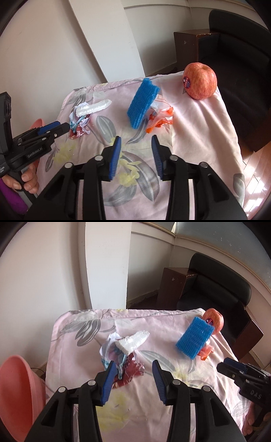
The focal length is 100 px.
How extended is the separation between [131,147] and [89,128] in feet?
0.416

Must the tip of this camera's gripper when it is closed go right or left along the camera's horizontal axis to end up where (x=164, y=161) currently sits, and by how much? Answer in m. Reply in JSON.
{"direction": "right", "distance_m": 0.022}

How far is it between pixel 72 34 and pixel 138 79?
57.5 cm

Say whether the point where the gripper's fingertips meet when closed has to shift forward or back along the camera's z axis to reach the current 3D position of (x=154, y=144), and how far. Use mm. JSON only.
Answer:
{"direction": "back", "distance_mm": 26}

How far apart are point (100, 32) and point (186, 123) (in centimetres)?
60.1

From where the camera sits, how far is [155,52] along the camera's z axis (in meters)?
0.931

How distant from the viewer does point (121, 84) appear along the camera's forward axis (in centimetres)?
29.9

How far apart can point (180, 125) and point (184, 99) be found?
2.65 inches

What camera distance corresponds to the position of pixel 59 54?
1.474 ft

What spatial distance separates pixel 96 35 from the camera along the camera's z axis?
16.97 inches

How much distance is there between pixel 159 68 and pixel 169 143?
1.089 m

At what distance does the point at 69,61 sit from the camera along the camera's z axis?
0.521m

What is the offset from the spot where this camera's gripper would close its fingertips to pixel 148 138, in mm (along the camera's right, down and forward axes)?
(22, 13, 58)

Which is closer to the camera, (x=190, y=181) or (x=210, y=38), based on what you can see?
(x=190, y=181)

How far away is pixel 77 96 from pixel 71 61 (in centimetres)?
38.4

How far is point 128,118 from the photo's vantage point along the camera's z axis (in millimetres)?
229

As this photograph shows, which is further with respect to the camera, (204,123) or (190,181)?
(204,123)

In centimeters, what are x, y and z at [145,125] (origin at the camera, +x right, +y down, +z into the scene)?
(1.8, 2.8, 20.7)

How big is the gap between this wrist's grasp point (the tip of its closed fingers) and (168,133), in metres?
0.079

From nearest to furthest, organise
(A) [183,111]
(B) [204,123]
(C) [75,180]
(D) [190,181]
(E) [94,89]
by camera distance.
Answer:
(C) [75,180] < (D) [190,181] < (B) [204,123] < (A) [183,111] < (E) [94,89]

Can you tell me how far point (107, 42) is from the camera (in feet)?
1.602

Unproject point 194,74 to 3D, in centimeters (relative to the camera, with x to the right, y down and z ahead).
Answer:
(11.3, -7.2, 17.0)

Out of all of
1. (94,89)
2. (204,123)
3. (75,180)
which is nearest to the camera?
(75,180)

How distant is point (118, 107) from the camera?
25.9cm

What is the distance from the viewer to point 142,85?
19.1 cm

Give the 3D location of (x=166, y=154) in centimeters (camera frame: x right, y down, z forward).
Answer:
(2.7, 3.8, 8.5)

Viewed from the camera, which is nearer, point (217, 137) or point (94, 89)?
point (217, 137)
